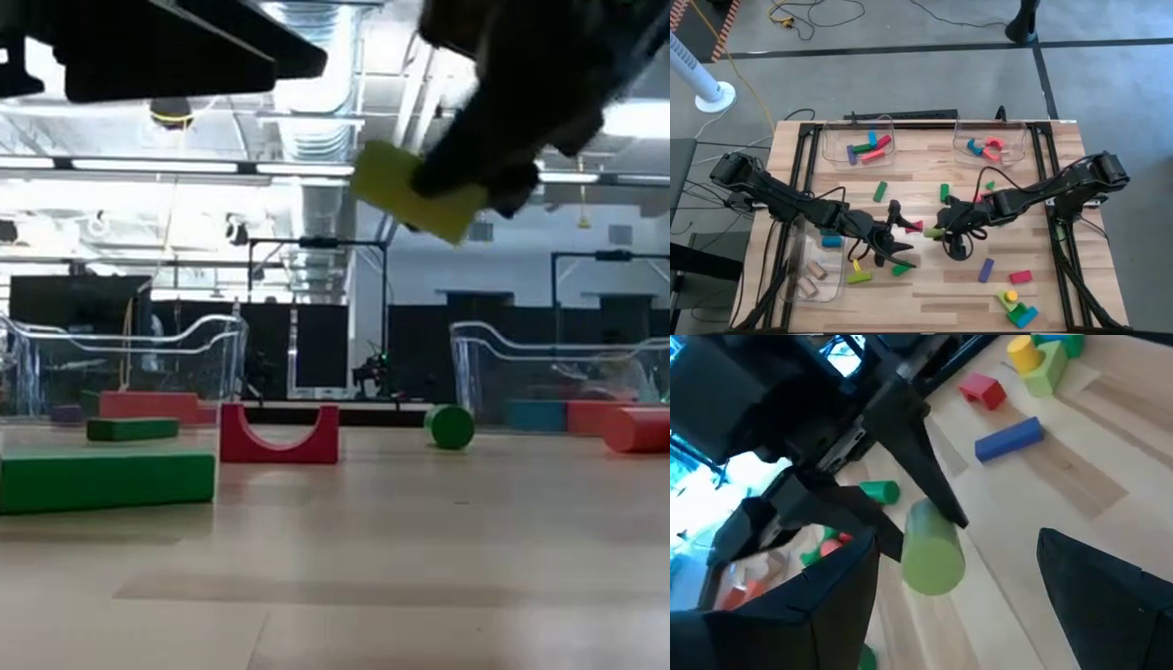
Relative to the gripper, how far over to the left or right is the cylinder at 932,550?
8 mm to the left.
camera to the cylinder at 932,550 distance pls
Approx. 146 mm.
